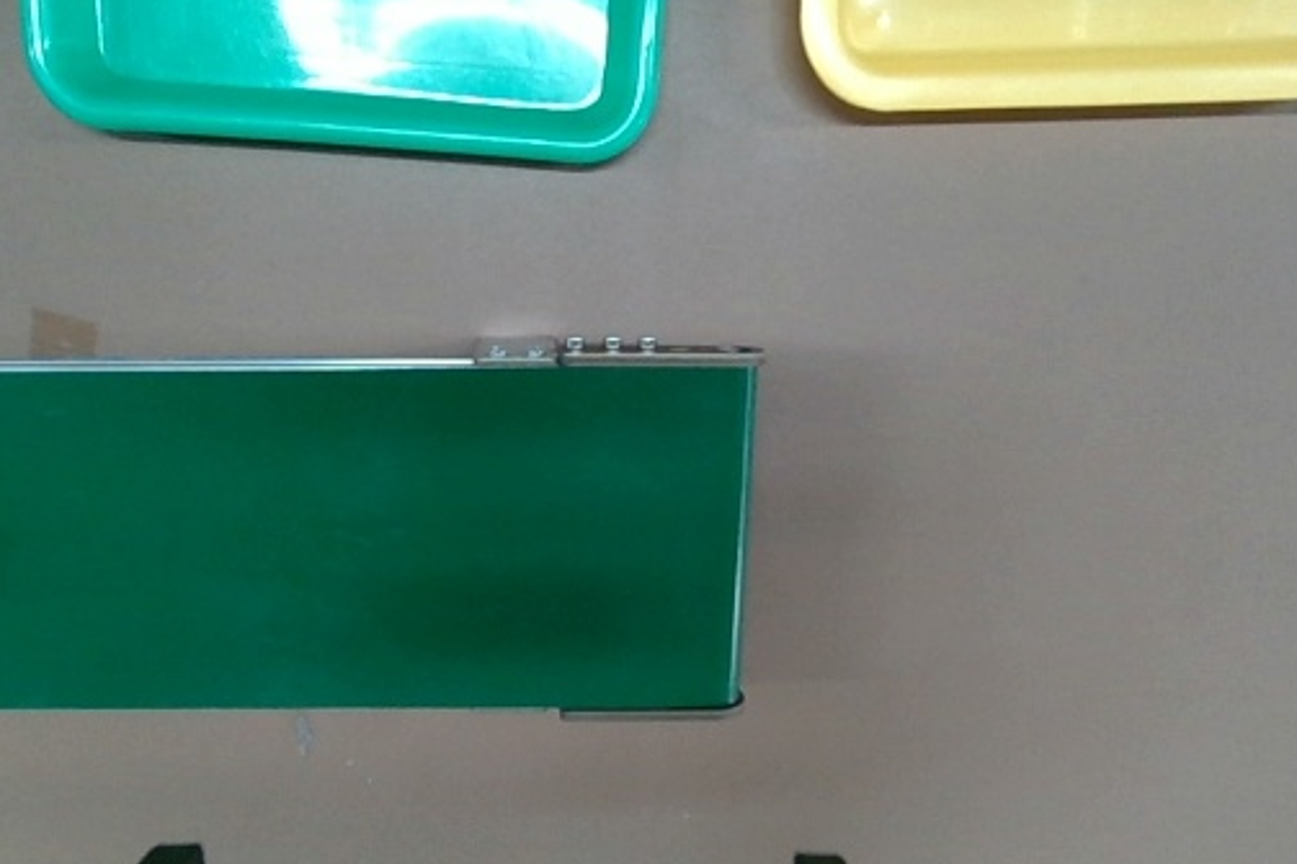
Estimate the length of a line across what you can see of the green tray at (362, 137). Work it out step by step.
Real span ~ 25.5 cm
Edge pixels: (21, 28), (663, 28)
Span in the image = 663 - 21 = 642 px
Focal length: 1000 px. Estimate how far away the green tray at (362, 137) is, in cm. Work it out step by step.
Depth = focal length * real span / span in the image = 1000 * 25.5 / 642 = 39.7 cm
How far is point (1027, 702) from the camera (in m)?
0.515
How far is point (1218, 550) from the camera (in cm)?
49.0
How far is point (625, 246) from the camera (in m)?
0.443
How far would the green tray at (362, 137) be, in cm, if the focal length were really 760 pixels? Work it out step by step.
Depth = focal length * real span / span in the image = 760 * 25.5 / 642 = 30.2 cm
